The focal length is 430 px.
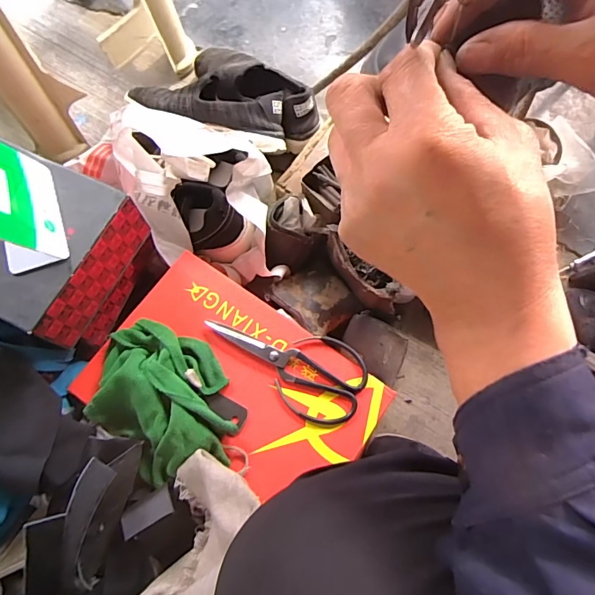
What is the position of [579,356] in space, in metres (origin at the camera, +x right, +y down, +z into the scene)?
(0.118, 0.025, 0.180)

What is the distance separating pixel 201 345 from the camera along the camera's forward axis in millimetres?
501

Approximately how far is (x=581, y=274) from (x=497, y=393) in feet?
1.862

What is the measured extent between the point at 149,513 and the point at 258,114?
54.9 centimetres

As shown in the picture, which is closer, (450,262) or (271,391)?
(450,262)

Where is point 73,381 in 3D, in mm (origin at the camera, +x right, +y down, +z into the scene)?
(-259, 97, 496)

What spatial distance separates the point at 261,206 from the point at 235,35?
0.434m

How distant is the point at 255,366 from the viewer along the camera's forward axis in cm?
50.5

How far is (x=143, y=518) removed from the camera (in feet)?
1.342

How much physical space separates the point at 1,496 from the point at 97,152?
1.412 feet

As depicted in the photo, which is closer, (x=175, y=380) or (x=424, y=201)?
(x=424, y=201)

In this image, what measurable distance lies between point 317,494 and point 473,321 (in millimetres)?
121

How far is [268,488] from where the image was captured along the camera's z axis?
0.464 meters

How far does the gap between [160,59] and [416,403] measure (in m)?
0.759

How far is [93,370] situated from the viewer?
494mm

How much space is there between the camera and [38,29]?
800 mm

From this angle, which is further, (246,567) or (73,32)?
(73,32)

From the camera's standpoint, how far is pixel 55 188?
437 mm

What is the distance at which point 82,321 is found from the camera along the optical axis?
1.514ft

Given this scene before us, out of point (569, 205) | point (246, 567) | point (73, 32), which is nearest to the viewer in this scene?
point (246, 567)

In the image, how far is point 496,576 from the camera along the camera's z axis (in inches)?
6.36

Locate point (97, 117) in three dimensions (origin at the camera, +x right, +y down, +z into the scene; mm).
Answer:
(-351, -316, 751)

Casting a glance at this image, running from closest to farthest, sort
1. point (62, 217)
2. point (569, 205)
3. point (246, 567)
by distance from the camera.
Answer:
point (246, 567) < point (62, 217) < point (569, 205)
